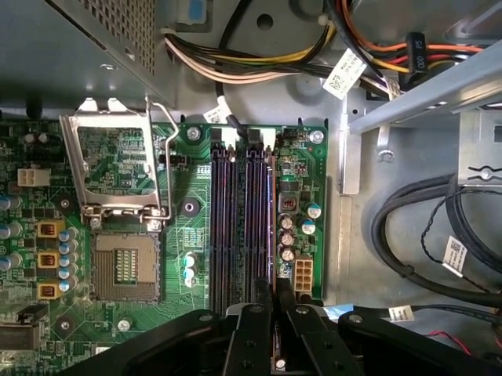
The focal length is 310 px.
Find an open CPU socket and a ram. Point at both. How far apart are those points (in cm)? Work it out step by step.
Open CPU socket: pixel (125, 265), depth ≈ 18.5 cm
Ram: pixel (272, 215), depth ≈ 17.4 cm
Offset in the image plane ≈ 9.2 cm
Depth offset = 18.5 − 17.4 = 1.1 cm
Straight-line distance = √(offset in the image plane² + depth offset²) = √(9.2² + 1.1²) = 9.3 cm
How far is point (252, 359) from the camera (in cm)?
7.9
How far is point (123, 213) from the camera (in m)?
0.178
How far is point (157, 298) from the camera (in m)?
0.184
